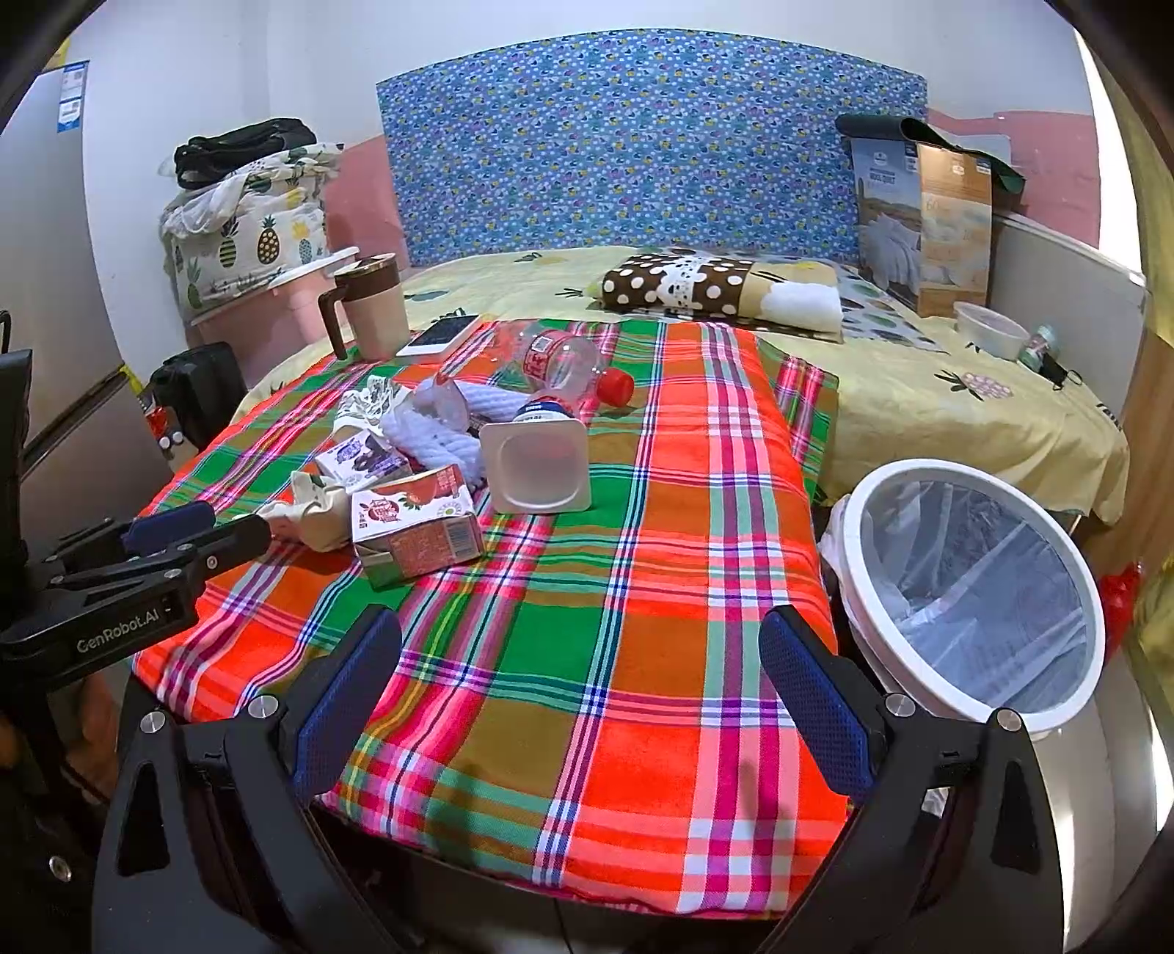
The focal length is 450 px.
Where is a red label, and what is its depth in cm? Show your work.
Pixel: (540, 352)
Opposite edges: (528, 376), (557, 330)
Span in pixels = sqrt((557 - 528)^2 + (376 - 330)^2) = 54 px
True span: about 4.8 cm
Distance from the camera = focal length * true span / span in pixels = 450 * 4.8 / 54 = 40.0 cm
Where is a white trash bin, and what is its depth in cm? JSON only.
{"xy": [931, 617], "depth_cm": 31.8}
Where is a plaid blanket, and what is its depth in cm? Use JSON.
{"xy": [580, 726], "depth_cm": 16.9}
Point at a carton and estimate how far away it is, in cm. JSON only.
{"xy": [413, 525], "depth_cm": 22.9}
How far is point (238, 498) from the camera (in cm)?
32.4
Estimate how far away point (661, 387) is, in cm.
39.4
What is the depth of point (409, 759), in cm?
15.3
